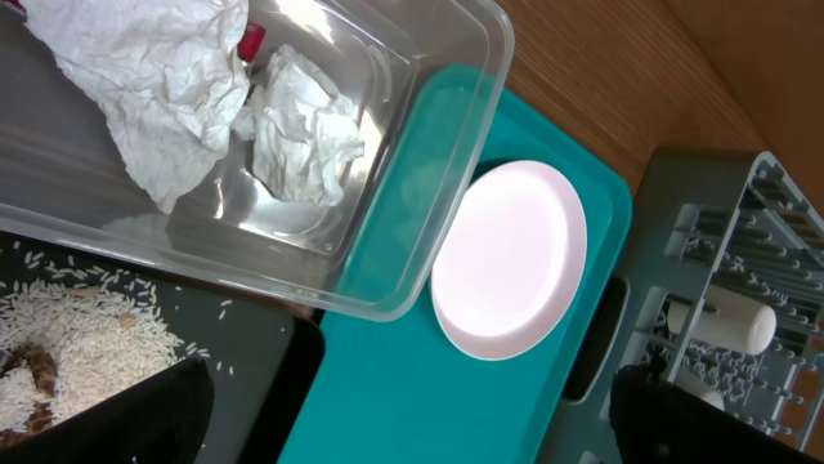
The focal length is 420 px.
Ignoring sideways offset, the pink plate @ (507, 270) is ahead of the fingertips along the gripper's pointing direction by 281 mm.
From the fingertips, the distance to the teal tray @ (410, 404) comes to 309 mm.
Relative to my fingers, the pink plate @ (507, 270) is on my right.
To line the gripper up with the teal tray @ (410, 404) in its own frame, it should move 2 mm to the left and 234 mm down.
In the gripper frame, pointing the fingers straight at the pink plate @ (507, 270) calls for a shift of 93 mm to the right and 141 mm down.
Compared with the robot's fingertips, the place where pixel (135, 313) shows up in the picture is higher.
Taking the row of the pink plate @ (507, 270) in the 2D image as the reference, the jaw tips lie below it.
